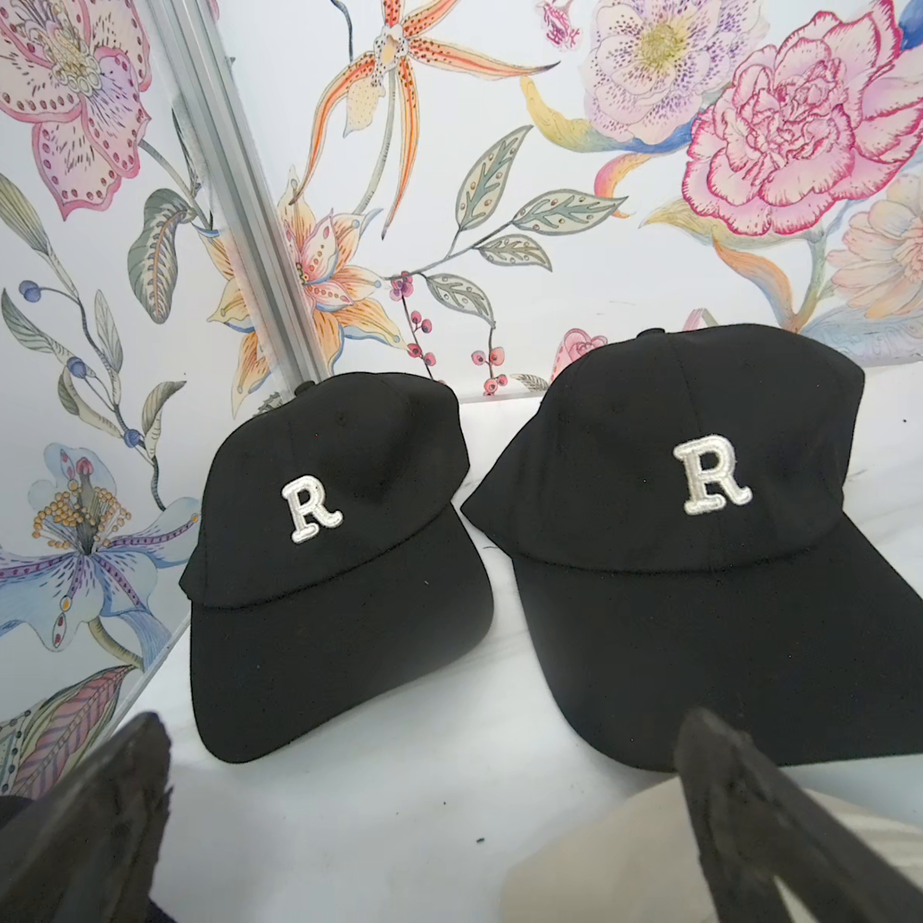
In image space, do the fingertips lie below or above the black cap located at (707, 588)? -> Below
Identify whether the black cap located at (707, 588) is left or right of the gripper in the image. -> Right
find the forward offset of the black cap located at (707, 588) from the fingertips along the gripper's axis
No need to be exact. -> 113 mm
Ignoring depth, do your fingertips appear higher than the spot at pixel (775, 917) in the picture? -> Yes
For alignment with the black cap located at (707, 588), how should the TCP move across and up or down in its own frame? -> 122 mm to the right, then 63 mm down
